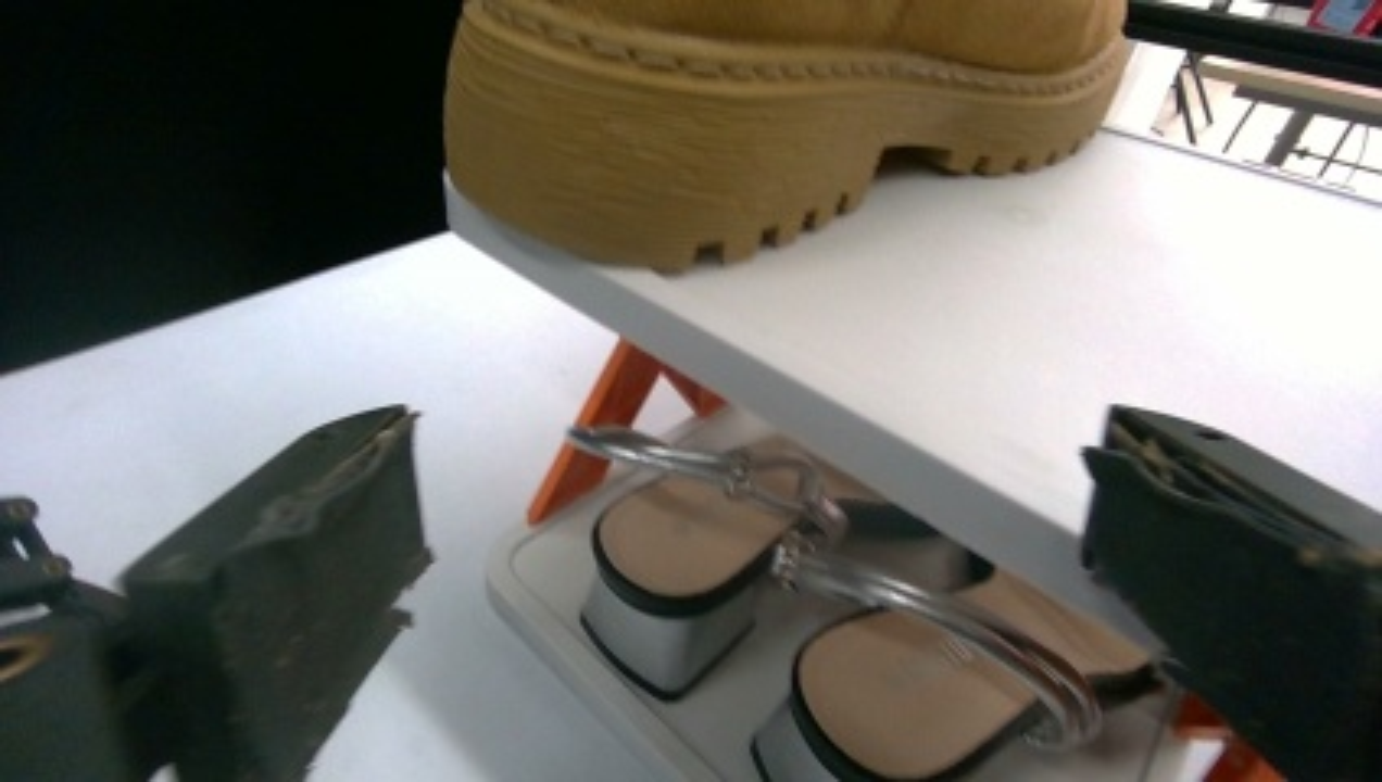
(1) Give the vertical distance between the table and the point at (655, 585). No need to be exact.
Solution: About 59 mm.
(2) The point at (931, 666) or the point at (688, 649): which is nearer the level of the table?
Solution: The point at (688, 649).
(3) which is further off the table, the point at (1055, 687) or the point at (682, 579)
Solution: The point at (1055, 687).
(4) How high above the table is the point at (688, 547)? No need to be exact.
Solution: About 59 mm.
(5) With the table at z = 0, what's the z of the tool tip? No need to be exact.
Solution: About 172 mm.
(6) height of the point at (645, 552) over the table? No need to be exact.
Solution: About 59 mm.
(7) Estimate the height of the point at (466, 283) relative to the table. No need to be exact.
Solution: About 0 mm.
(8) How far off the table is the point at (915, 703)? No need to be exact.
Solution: About 61 mm.
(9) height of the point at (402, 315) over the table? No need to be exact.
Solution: About 0 mm.
